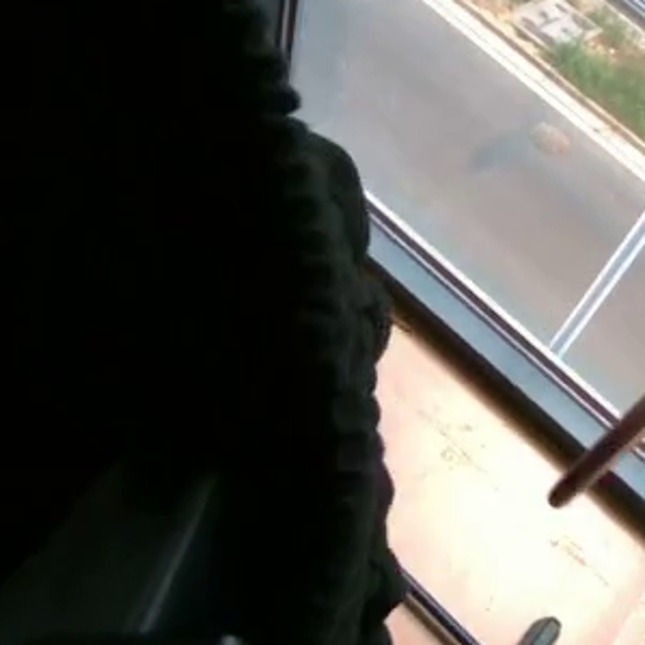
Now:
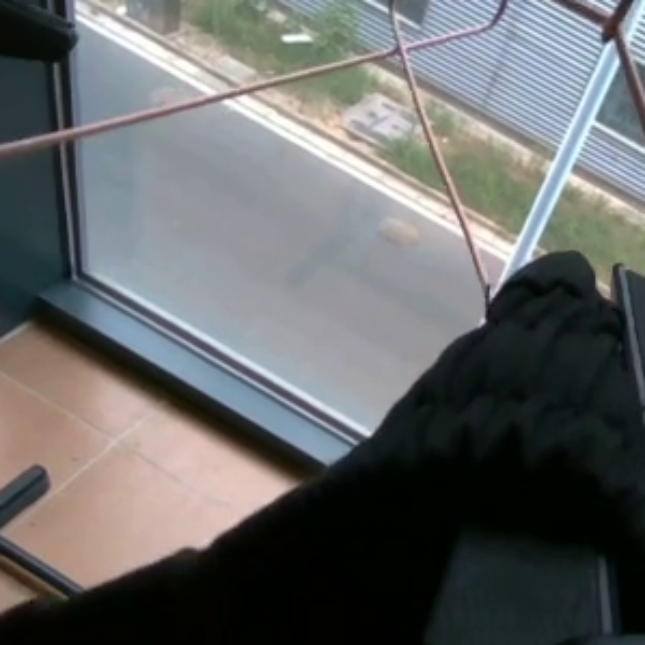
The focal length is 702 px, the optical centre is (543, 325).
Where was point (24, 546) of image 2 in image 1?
hidden
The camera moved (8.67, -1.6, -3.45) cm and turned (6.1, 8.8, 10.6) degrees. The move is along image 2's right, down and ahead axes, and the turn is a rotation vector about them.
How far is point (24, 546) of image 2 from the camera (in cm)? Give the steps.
Same point in image 1: hidden, so can't triangulate
Depth by eye: about 89.6 cm
